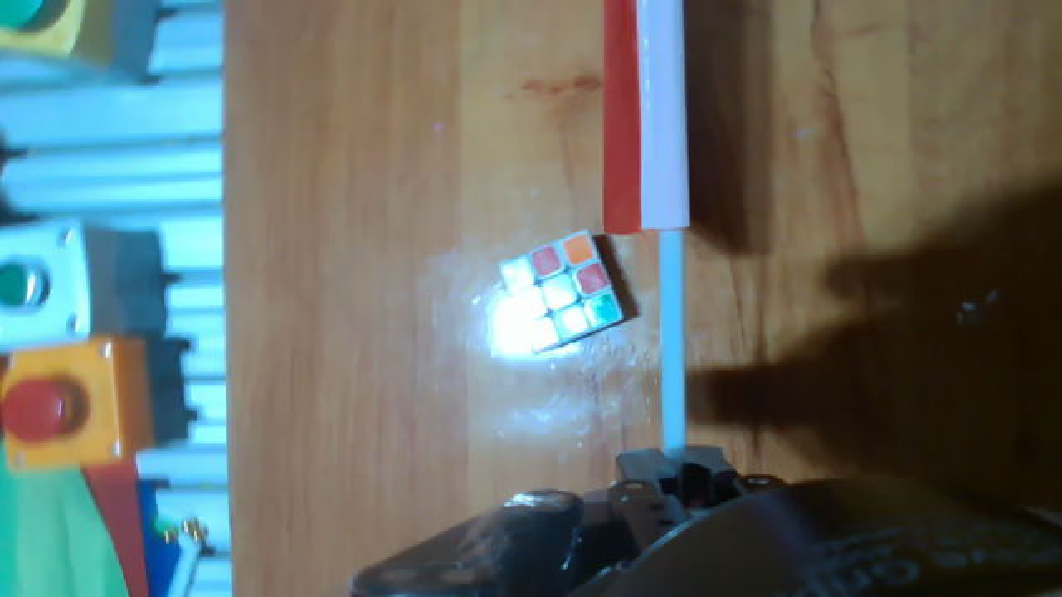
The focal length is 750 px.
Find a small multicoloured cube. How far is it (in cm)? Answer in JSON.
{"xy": [558, 284], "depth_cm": 42.5}
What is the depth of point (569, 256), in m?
0.43
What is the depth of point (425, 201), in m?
0.49
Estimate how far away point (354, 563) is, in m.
0.49
